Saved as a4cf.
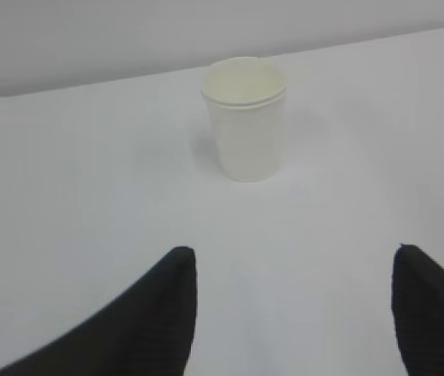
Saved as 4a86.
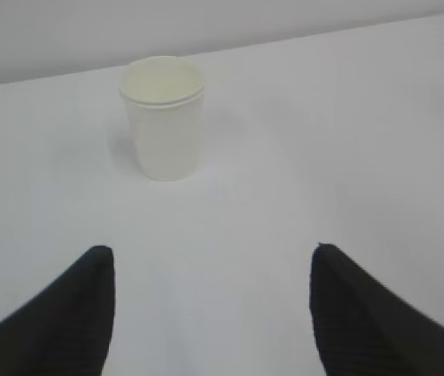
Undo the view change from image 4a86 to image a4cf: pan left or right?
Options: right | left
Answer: right
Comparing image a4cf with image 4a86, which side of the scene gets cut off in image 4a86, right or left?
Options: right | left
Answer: left
